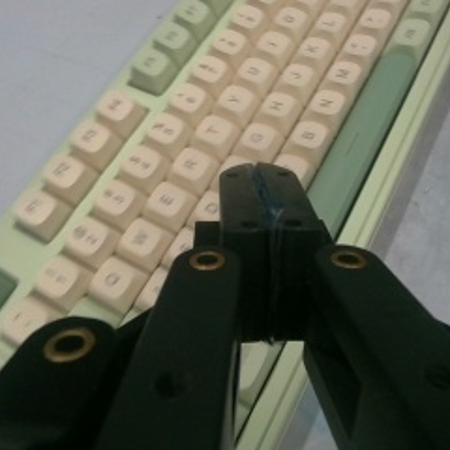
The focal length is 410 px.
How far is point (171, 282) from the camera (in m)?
0.07
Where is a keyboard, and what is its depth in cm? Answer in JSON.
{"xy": [289, 83], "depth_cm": 18.3}
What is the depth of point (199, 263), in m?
0.08
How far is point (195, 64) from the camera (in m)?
0.20
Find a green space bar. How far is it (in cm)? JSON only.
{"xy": [353, 154], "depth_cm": 16.4}
